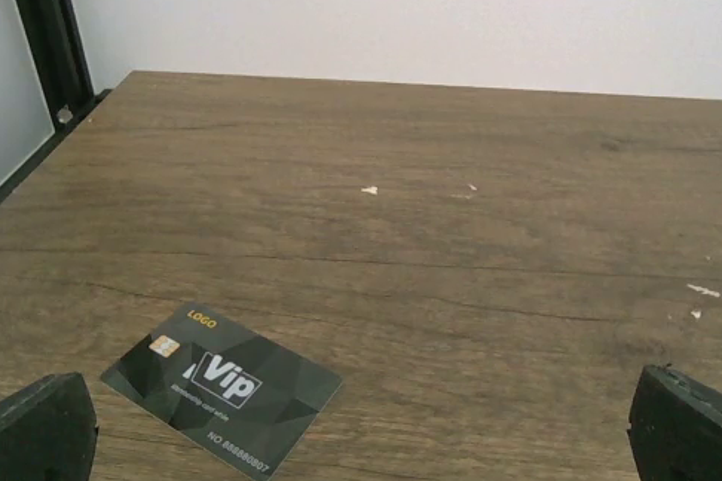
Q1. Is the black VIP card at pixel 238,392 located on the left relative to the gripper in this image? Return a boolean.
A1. True

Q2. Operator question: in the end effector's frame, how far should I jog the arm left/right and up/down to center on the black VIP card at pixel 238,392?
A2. 4.9 cm to the left and 9.8 cm down

